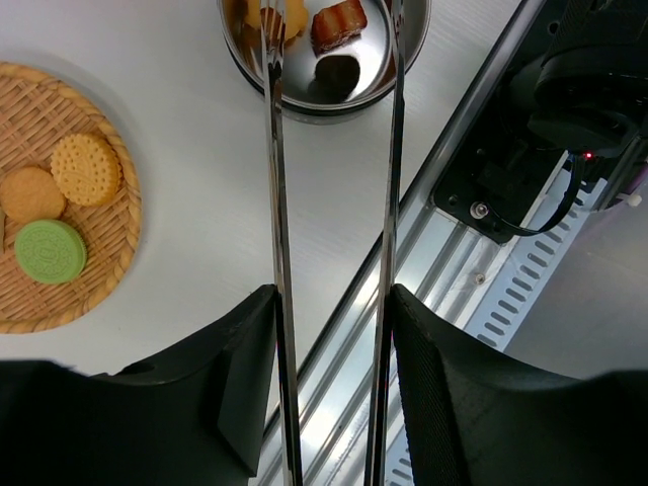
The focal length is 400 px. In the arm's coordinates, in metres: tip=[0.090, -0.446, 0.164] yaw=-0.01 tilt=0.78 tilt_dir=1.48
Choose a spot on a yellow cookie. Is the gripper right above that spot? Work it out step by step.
Yellow cookie: pixel (86, 169)
Where the gripper would land: (317, 251)
Error right in the image ≈ -0.149 m
Error up in the image ≈ 0.058 m
Image right, in the arm's axes = (cos(yaw), sin(yaw)) = (cos(-0.01), sin(-0.01)) = (1.000, -0.010)
Image up, in the arm's axes = (-sin(yaw), cos(yaw)) = (0.010, 1.000)
Move = error right × image right + error up × image up = -0.149 × (1.000, -0.010) + 0.058 × (0.010, 1.000) = (-0.148, 0.059) m
Target = tip + move = (0.090, -0.446) + (-0.148, 0.059) = (-0.058, -0.387) m
Distance to move = √((-0.148)² + 0.059²) = 0.159 m
Lined up (within 0.02 m)? 0.159 ≥ 0.02, so no
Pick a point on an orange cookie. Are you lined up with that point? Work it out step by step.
Orange cookie: pixel (30, 194)
Where the gripper would land: (317, 251)
Error right in the image ≈ -0.192 m
Error up in the image ≈ 0.042 m
Image right, in the arm's axes = (cos(yaw), sin(yaw)) = (cos(-0.01), sin(-0.01)) = (1.000, -0.010)
Image up, in the arm's axes = (-sin(yaw), cos(yaw)) = (0.010, 1.000)
Move = error right × image right + error up × image up = -0.192 × (1.000, -0.010) + 0.042 × (0.010, 1.000) = (-0.192, 0.044) m
Target = tip + move = (0.090, -0.446) + (-0.192, 0.044) = (-0.102, -0.402) m
Distance to move = √((-0.192)² + 0.044²) = 0.197 m
Lined up (within 0.02 m)? 0.197 ≥ 0.02, so no
